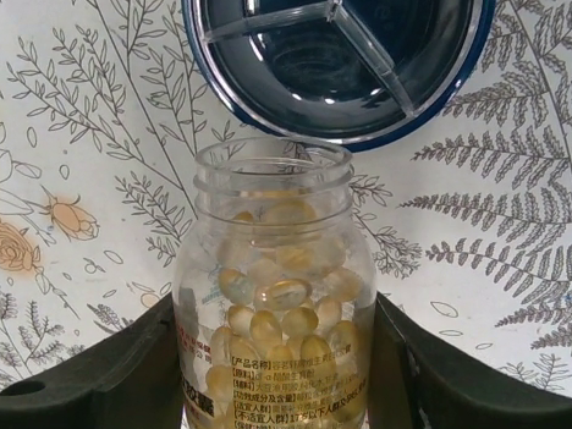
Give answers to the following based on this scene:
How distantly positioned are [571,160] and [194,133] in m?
0.12

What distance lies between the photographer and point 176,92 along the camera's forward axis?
0.15 metres

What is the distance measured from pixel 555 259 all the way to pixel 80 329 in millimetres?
201

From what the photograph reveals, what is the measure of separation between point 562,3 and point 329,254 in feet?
0.29

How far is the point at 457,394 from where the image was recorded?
6.8 centimetres

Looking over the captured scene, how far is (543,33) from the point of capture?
0.417 feet

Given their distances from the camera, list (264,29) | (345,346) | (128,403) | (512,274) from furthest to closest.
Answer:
1. (512,274)
2. (264,29)
3. (345,346)
4. (128,403)

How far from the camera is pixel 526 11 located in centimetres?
12.5

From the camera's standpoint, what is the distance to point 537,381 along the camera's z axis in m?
0.20

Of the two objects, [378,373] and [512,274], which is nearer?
[378,373]

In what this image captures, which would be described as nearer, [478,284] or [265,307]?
[265,307]

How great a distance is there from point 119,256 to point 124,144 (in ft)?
0.17

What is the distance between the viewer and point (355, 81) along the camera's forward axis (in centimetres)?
12.9

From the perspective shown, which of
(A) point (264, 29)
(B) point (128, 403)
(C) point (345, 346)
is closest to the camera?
(B) point (128, 403)

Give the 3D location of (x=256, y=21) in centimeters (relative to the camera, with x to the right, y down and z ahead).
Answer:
(-0.8, -5.0, 12.7)

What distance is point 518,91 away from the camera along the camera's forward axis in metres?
0.14

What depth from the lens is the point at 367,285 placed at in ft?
0.37

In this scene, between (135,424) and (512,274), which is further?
(512,274)

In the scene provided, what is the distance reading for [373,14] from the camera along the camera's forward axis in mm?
123

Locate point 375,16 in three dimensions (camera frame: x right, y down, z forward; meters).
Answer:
(0.023, -0.050, 0.123)

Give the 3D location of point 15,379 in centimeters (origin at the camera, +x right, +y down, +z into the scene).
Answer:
(-14.7, 8.9, 25.3)
